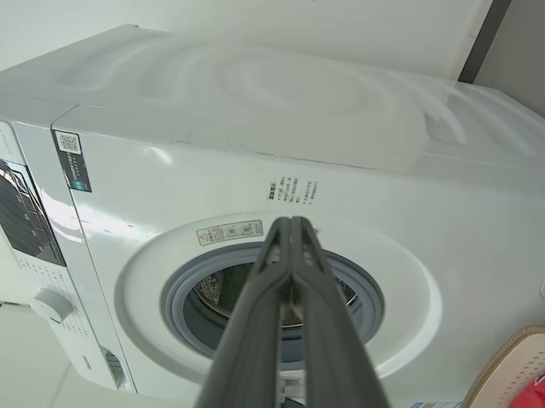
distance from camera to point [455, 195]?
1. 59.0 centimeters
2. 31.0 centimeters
2
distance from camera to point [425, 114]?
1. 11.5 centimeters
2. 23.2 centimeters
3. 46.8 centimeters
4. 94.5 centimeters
3
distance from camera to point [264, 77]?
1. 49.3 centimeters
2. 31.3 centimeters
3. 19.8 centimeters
1
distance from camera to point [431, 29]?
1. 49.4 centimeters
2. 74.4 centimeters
2
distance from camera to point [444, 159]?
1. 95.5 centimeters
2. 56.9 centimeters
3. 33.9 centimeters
3
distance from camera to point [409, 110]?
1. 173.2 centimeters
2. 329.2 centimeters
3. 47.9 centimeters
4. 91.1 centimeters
3
